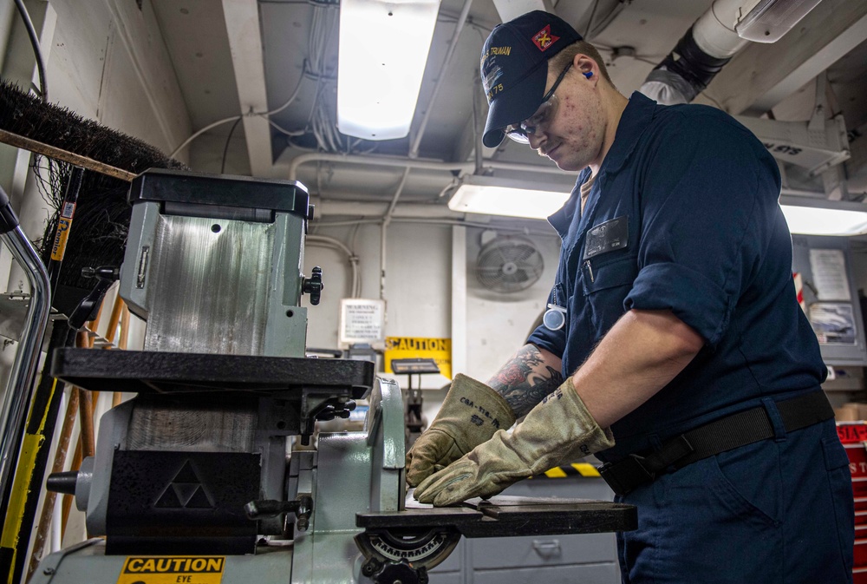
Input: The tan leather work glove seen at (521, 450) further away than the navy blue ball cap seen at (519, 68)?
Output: No.
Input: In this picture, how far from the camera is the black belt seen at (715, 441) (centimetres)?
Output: 91.6 centimetres.
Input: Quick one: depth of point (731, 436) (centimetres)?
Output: 91.1 centimetres.
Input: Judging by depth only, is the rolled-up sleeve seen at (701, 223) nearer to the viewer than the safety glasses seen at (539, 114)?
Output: Yes.
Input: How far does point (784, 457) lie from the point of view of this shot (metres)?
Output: 0.896 metres.
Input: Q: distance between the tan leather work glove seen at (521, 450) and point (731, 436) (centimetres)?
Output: 28.5 centimetres.
